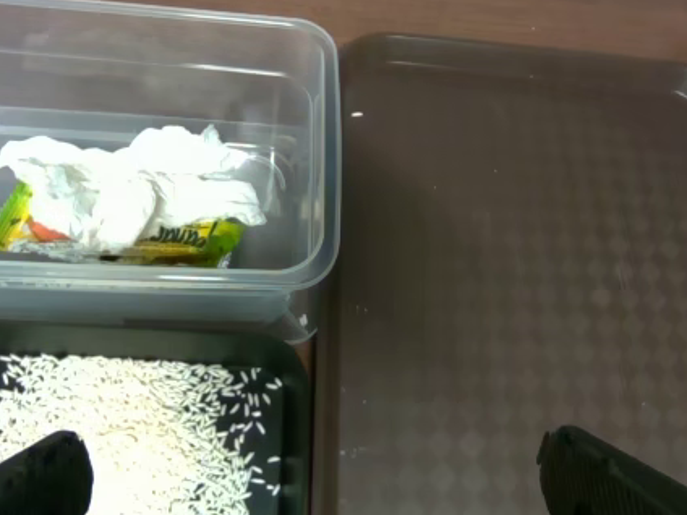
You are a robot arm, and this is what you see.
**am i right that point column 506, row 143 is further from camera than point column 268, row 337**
yes

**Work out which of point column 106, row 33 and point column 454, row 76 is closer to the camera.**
point column 106, row 33

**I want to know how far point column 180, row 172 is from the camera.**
28.4 cm

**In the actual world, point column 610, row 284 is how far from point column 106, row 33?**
32.0 cm

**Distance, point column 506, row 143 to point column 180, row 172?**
21.8 cm

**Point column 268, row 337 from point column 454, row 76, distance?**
23.2 cm

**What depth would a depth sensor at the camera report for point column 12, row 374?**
26.1 cm

